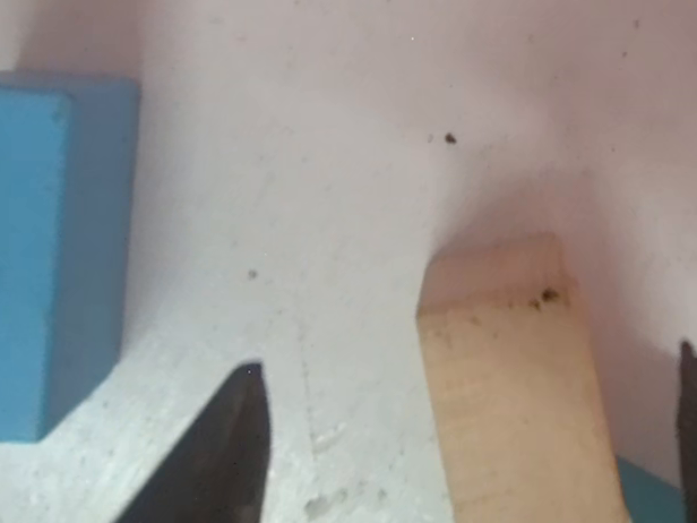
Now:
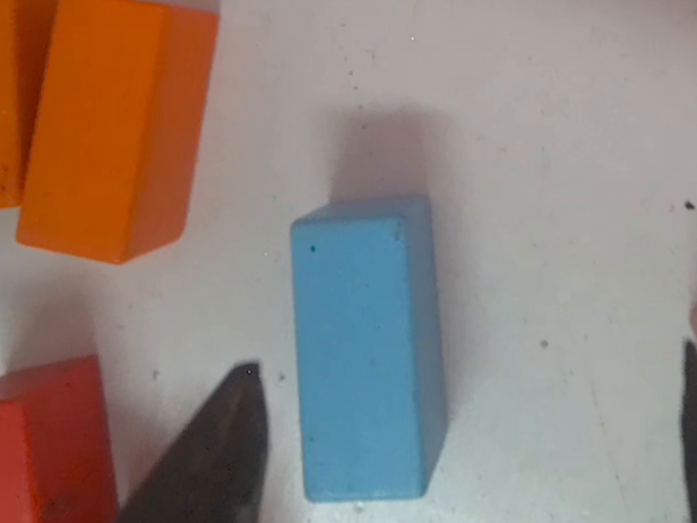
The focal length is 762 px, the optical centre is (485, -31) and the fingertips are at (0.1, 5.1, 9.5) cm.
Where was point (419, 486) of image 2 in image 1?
[41, 423]
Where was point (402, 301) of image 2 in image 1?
[50, 199]
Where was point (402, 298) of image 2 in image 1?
[50, 195]
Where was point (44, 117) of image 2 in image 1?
out of view
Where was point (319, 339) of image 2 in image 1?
out of view
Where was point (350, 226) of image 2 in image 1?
out of view
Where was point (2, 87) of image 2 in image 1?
out of view
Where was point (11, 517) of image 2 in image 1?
out of view
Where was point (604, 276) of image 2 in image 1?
[337, 206]
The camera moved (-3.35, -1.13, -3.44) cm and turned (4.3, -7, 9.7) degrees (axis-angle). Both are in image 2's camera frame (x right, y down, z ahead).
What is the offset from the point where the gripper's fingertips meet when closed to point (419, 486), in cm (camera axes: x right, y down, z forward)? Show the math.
Same point in image 1: (41, 423)
Lens distortion: small
Without the rotation = (41, 423) rotated by (-4.3, 7, -9.7) degrees = (224, 537)
Disparity in x = 224 - 419 = -195 px
Pixels from centre = 224 - 485 = -261 px
Depth = (focal length × move right - pixels from centre × move ahead) / disparity = (762 × (-3.35) - (-261) × (-3.44)) / (-195) = (-2552.7 - 897.84) / (-195) = -3450.54 / (-195) = 17.7 cm
Right of the camera ≈ -1.5 cm
Down from the camera ≈ 11.2 cm
From the fingertips = (right, down, depth) - fingertips = (-1.5, 11.2, 17.7) - (0.1, 5.1, 9.5) = (-1.6, 6.1, 8.2) cm
Is that point where the fingertips would close? no
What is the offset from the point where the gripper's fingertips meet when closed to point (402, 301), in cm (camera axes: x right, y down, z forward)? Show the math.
Same point in image 1: (50, 199)
Lens distortion: small
Without the rotation = (50, 199) rotated by (-4.3, 7, -9.7) degrees = (203, 309)
Disparity in x = 203 - 402 = -199 px
Pixels from centre = 203 - 485 = -282 px
Depth = (focal length × move right - pixels from centre × move ahead) / disparity = (762 × (-3.35) - (-282) × (-3.44)) / (-199) = (-2552.7 - 970.08) / (-199) = -3522.78 / (-199) = 17.7 cm
Right of the camera ≈ -1.9 cm
Down from the camera ≈ 7.2 cm
From the fingertips = (right, down, depth) - fingertips = (-1.9, 7.2, 17.7) - (0.1, 5.1, 9.5) = (-2.0, 2.1, 8.2) cm
Is that point where the fingertips would close? no
